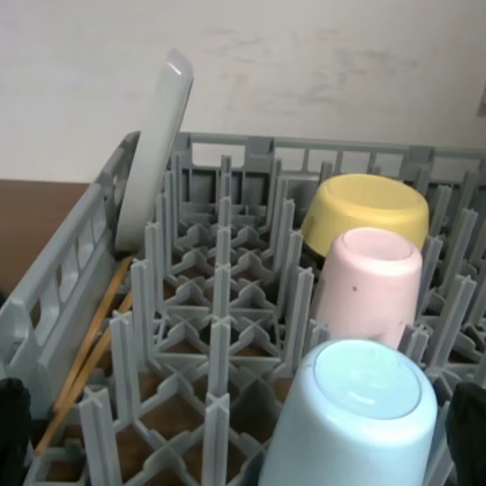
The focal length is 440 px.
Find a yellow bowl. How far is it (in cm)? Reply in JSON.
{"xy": [362, 200], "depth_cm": 37.7}
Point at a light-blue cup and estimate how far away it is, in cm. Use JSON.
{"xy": [353, 434], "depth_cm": 16.4}
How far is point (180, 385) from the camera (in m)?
0.288
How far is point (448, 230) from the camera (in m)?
0.509
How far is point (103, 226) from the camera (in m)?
0.371
